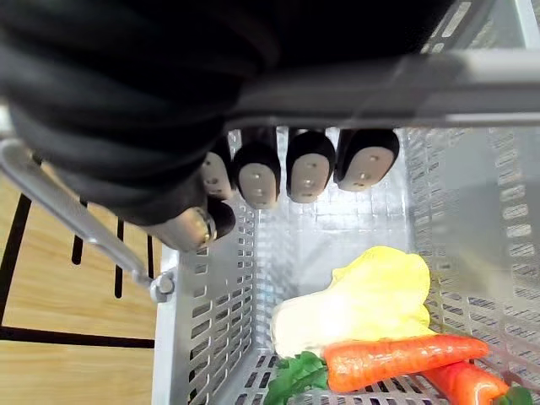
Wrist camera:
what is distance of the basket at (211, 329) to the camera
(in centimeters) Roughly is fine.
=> 21 centimeters
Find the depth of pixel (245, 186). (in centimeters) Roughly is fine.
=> 10 centimeters
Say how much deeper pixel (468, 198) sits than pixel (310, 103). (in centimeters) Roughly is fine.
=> 15 centimeters
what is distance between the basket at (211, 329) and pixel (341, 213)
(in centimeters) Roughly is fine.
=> 21 centimeters
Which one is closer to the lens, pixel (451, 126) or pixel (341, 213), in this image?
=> pixel (451, 126)
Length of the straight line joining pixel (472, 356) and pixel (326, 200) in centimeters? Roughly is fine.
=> 21 centimeters
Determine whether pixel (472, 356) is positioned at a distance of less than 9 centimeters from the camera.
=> no
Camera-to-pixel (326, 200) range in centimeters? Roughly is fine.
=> 34 centimeters
